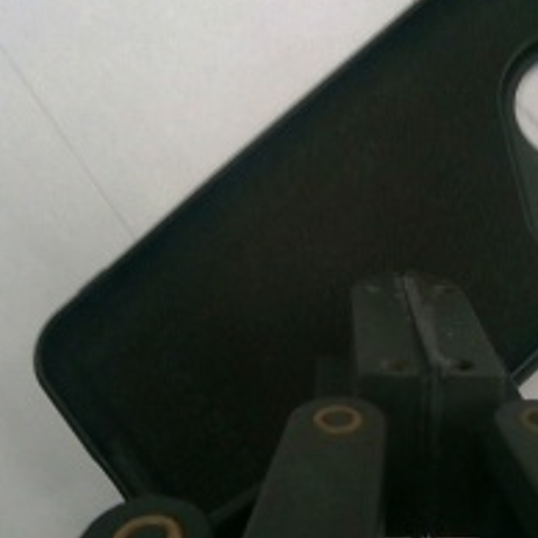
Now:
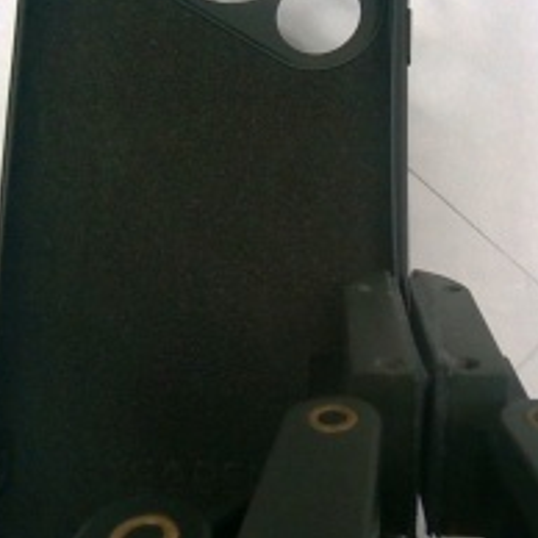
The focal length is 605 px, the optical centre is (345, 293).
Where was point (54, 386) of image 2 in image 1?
[234, 454]
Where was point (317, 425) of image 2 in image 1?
on the gripper
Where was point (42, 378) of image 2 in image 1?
[222, 443]
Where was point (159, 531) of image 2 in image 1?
on the gripper
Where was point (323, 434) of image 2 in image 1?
on the gripper
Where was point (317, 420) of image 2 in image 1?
on the gripper
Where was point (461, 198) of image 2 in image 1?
out of view
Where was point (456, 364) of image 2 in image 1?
on the gripper
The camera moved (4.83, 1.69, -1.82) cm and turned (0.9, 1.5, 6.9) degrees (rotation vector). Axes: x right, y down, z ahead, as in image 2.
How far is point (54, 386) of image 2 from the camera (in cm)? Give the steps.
Match in image 1: (234, 454)
Lens distortion: small
With the camera's turn undone = (234, 454) rotated by (-0.9, -1.5, -6.9) degrees = (238, 478)
Disparity in x = 238 − 54 = 184 px
Pixels from centre = 238 − 345 = -107 px
Depth = (focal length × move right − pixels from centre × move ahead) ÷ disparity = (605 × 4.83 − (-107) × (-1.82)) ÷ 184 = (2922.15 − 194.74) ÷ 184 = 2727.41 ÷ 184 = 14.8 cm
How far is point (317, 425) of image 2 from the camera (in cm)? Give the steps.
Match in image 1: it moves with the camera, so can't triangulate
Estimated depth ≈ 7.2 cm
